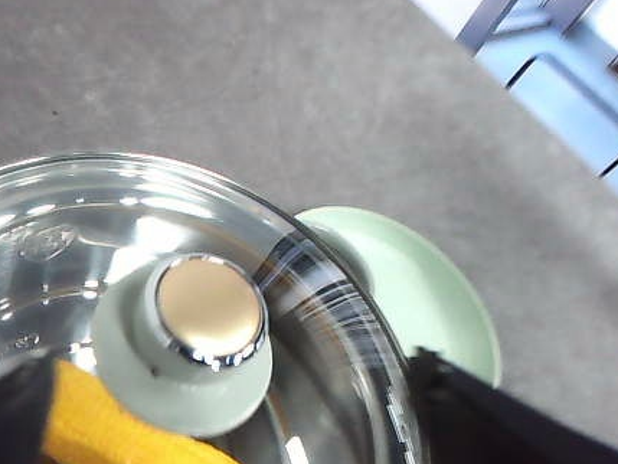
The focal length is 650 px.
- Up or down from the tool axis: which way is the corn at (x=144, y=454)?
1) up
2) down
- 2) down
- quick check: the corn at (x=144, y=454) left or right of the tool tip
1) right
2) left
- 2) left
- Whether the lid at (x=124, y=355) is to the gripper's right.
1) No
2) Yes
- 1) No
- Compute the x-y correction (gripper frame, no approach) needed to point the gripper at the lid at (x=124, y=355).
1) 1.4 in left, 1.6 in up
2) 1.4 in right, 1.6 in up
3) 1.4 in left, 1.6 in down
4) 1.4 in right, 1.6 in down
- 3) 1.4 in left, 1.6 in down
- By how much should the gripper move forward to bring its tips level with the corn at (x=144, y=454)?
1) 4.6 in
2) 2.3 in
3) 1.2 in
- 1) 4.6 in
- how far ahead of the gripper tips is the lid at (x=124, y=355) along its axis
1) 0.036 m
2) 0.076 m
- 2) 0.076 m
